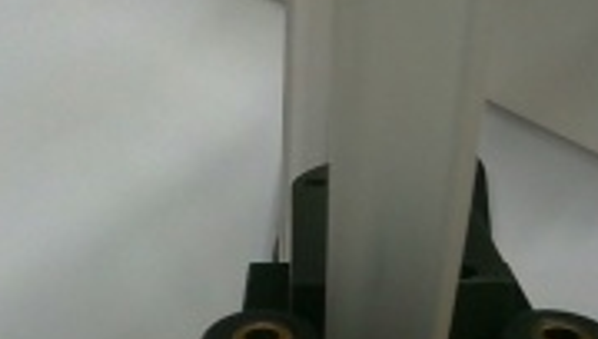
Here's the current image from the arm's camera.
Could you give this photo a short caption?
A pale upright object stands in front of a dark gripper, with a whitish surface behind.
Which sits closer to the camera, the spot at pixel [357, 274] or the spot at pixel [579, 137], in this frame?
spot at pixel [357, 274]
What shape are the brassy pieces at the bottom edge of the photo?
They look like round rings, partly cut off by the bottom edge.
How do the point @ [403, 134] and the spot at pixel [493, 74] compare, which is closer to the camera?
point @ [403, 134]
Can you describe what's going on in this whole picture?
A plain, pale grey upright object fills the middle of the view, partly covering dark gripper parts at the bottom. The background is a mostly bare, whitish surface, with a slanting edge at the upper right. The picture is soft and a bit blurry.
